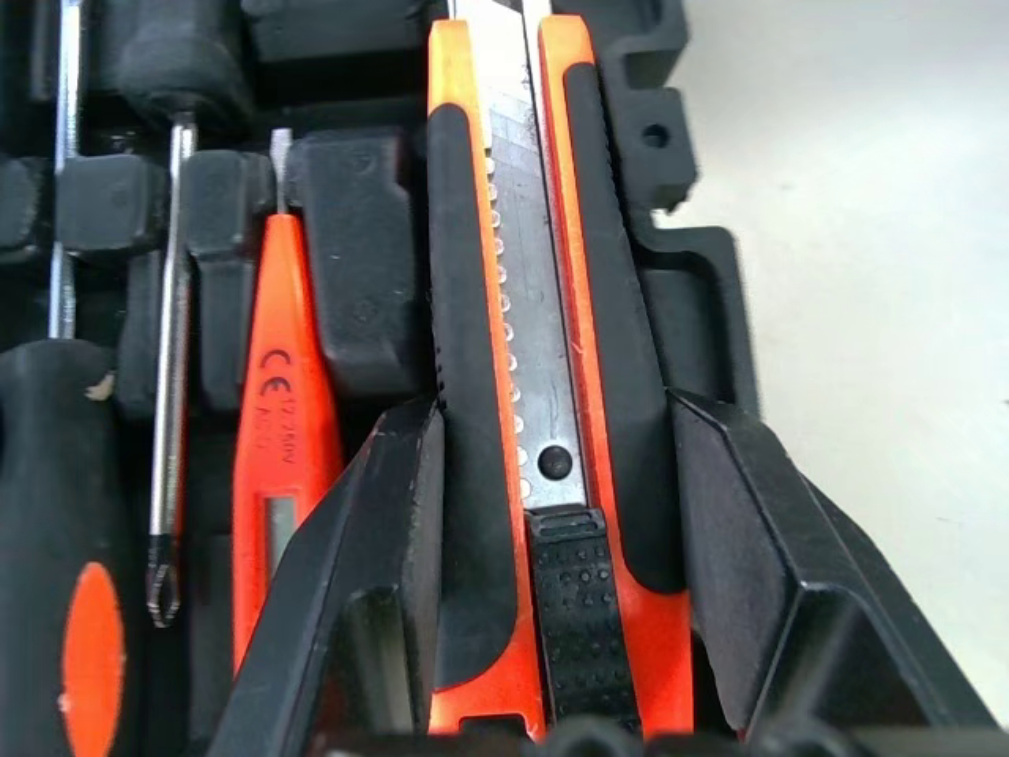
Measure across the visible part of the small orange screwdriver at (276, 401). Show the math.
True size ≈ 1.5 cm
Edges: (243, 398), (334, 408)
Size in pixels = √((334 - 243)² + (408 - 398)²) = 92 px
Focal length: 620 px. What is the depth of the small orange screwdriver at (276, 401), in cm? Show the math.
Depth = focal length · true size / size in pixels = 620 · 1.5 / 92 = 10.1 cm
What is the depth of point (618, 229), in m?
0.102
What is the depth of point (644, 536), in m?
0.086
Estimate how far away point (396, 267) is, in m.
0.107
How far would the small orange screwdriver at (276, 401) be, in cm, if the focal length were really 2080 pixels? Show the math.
Depth = focal length · true size / size in pixels = 2080 · 1.5 / 92 = 33.9 cm
